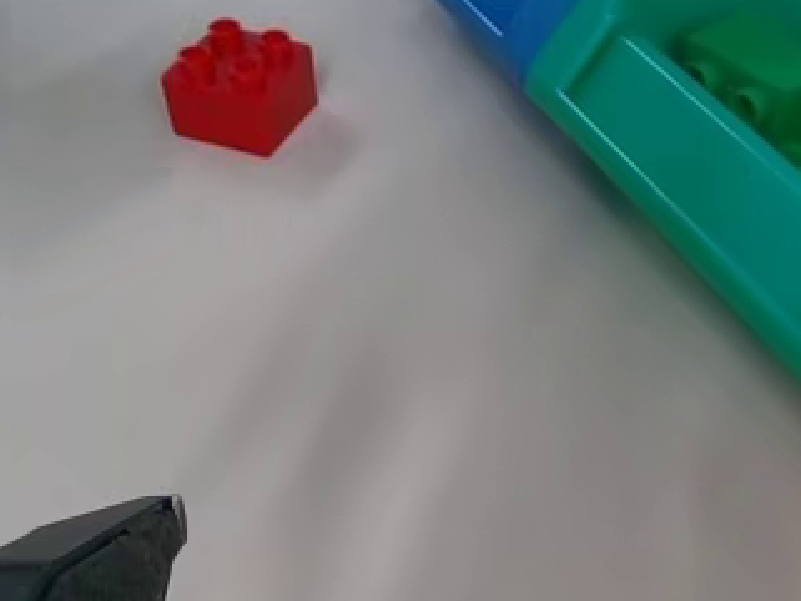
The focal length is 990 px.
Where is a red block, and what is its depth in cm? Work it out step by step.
Pixel: (243, 83)
Edges: (166, 70), (315, 103)
Apparent size = √((315 − 166)² + (103 − 70)²) = 153 px
Physical size ≈ 4.1 cm
Depth = focal length × physical size / apparent size = 990 × 4.1 / 153 = 26.5 cm
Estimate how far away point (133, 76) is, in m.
0.294
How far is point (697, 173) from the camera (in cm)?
21.3
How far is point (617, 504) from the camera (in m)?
0.198
